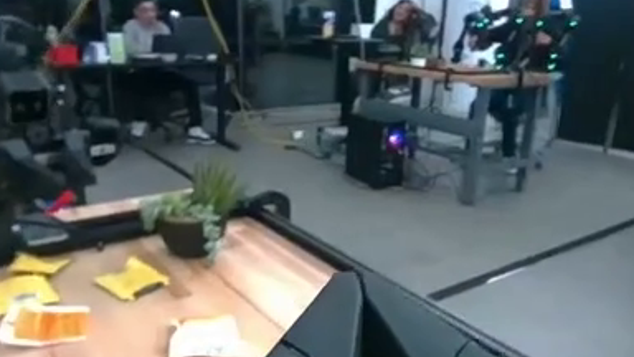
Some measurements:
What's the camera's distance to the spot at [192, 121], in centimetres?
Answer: 484
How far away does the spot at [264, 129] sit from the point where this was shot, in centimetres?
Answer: 523
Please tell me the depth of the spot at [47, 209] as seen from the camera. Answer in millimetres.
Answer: 779
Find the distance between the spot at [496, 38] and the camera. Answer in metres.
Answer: 3.59
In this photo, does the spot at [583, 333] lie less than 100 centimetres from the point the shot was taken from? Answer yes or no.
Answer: No.
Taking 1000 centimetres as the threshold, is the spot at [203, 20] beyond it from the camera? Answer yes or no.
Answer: No.
